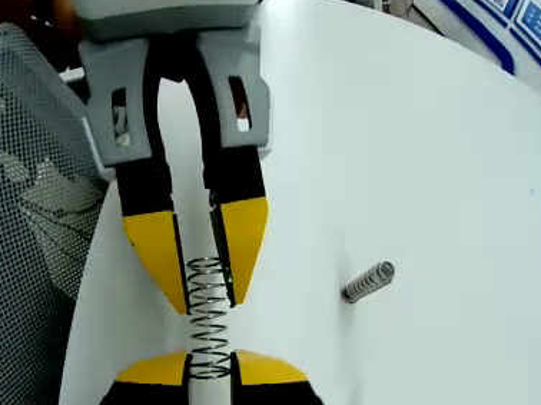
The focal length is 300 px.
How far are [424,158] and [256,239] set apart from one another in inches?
11.15

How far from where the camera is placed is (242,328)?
0.195m

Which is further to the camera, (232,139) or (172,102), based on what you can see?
(172,102)

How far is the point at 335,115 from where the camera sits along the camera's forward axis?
328 millimetres

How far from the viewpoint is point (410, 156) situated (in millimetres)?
319

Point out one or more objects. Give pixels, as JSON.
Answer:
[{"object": "spring", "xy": [208, 314]}]

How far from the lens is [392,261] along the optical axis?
0.246m

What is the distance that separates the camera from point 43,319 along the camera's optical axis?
170 mm

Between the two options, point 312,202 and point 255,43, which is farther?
point 312,202

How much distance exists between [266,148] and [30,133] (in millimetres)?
184

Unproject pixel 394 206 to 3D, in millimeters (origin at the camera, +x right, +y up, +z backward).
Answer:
(121, -3, -276)

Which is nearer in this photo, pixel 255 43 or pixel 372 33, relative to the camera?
pixel 255 43

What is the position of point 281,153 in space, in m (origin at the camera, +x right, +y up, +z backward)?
(0.011, 0.045, -0.282)

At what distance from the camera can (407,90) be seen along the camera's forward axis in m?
0.397

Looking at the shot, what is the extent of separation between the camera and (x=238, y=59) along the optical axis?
0.415 ft

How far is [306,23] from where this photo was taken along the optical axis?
45.4 cm

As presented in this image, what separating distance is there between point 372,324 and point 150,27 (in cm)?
23.9

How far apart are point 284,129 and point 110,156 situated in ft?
0.704
